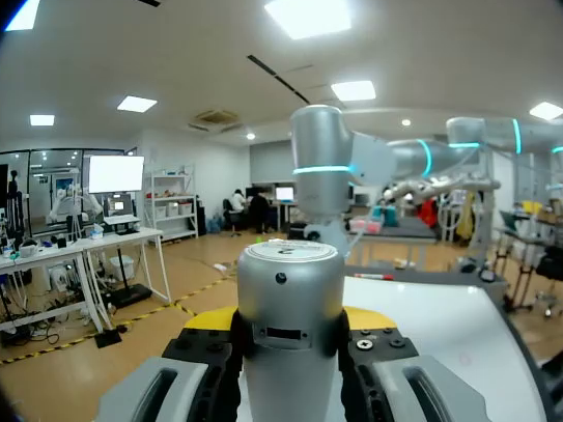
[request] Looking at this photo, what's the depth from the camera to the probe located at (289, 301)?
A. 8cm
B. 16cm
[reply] A.
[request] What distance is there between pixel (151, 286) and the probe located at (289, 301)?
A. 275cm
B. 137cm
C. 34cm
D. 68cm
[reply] A.
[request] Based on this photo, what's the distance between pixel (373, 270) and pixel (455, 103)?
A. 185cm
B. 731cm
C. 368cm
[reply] C.
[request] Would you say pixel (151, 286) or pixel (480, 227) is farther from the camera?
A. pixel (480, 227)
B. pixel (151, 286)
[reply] B.
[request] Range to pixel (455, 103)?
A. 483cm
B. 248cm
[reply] B.
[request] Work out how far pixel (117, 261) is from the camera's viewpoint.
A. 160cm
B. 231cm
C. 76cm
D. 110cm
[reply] B.
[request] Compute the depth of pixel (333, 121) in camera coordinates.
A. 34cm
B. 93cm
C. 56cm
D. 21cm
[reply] A.
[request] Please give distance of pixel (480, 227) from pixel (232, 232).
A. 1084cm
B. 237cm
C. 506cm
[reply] C.
